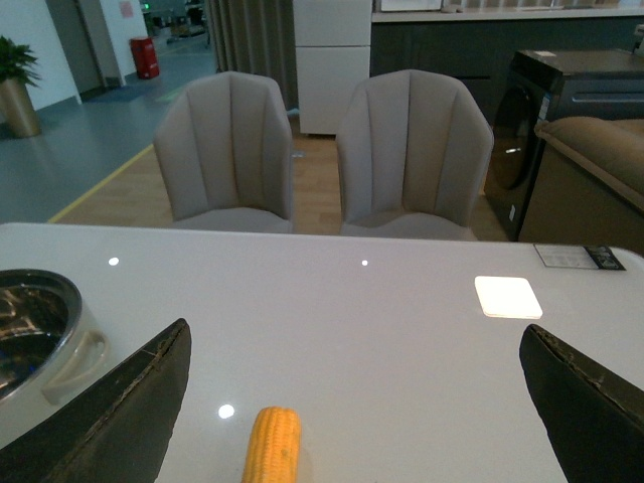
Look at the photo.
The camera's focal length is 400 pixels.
What's the depth to the spot at (66, 431)? Give it in centimetres. A rough figure will do. Digits only.
6
What's the camera depth reading for the spot at (593, 255)? Give it in centimetres. A rough figure will do. Digits only.
74
From this vantage point, how far off is the spot at (335, 396)? Give it in centimetres. A rough figure will do. Digits only.
49
Say the depth of the spot at (537, 305). Give it in centimetres. A rough figure will do. Digits only.
64
Which of the spot at (576, 441) and the spot at (179, 114) is at the front, depth-wise?
spot at (576, 441)
Give me the direct distance from the spot at (66, 431) to the spot at (179, 114). Give it in centimetres. A rough figure will do. Digits only.
125
Please tell me the depth of the spot at (346, 191) as seen from the camera. Give it in centimetres. A rough figure will do. Digits only.
123
